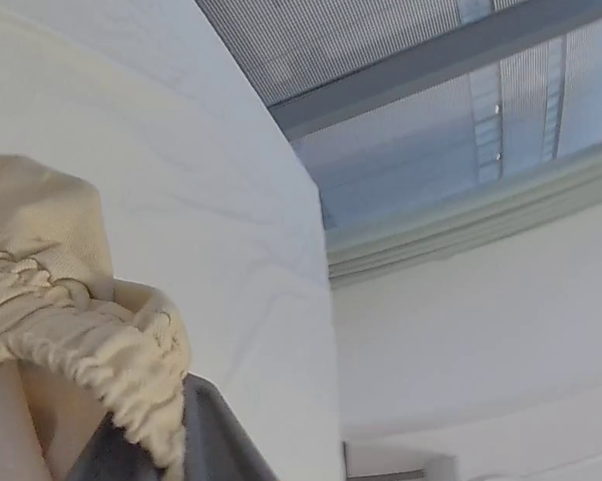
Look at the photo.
Q1. Any idea how far point 476,308 is from point 151,228 in centimetres? Round it. Say it as you would aloud.
A1. One hundred ninety-nine centimetres.

Q2. Any idea how far point 343,145 is from point 194,241 in centimetres? Round it. Say it as you would aloud.
A2. One hundred seventeen centimetres.

Q3. Any idea how far point 358,247 is from point 131,156 in centimetres? Round it. Say it as you would aloud.
A3. One hundred fifty-nine centimetres.

Q4. Would point 343,145 be more than 300 centimetres from the camera in this shot?
A4. No.

Q5. In this photo, does point 151,228 lie less than 120 centimetres from the point the shot was taken from?
A5. Yes.

Q6. From where this photo was taken, how far away is point 476,308 in centimetres? Round it. Say it as you would aloud.
A6. Two hundred twelve centimetres.

